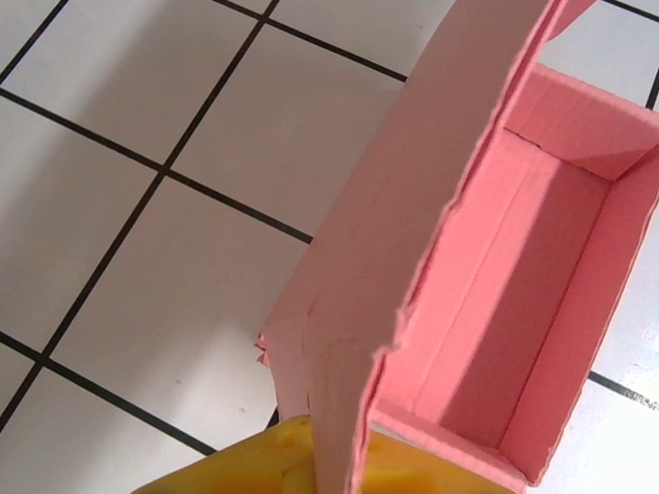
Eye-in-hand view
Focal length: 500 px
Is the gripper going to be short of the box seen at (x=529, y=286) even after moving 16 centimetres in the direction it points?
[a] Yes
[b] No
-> b
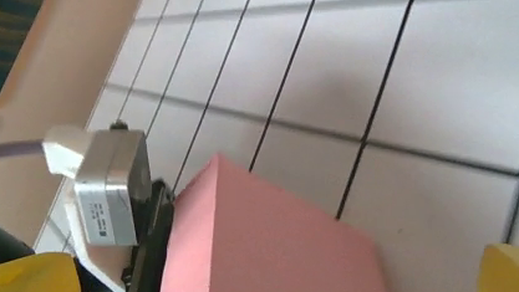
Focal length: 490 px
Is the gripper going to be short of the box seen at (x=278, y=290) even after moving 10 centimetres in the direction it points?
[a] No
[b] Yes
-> a
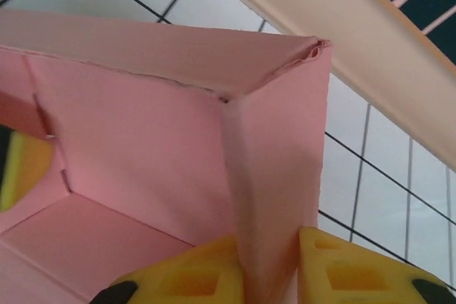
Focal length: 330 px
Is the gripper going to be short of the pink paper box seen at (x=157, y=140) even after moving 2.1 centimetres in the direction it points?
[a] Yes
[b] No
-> a
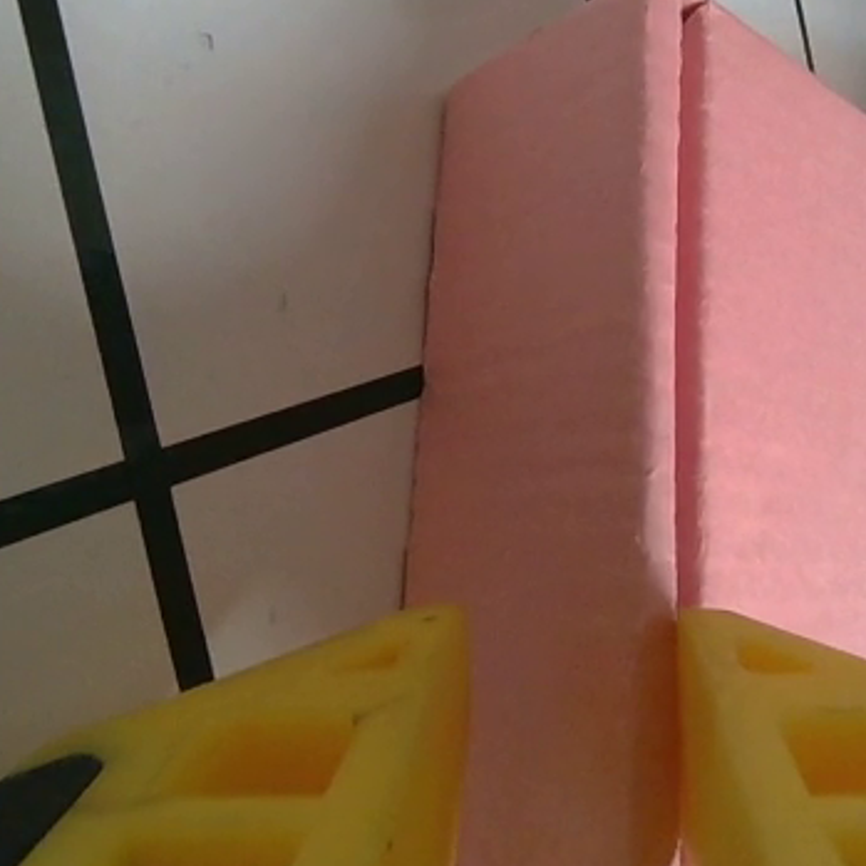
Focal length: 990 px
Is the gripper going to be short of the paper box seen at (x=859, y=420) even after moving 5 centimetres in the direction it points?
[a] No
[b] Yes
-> a
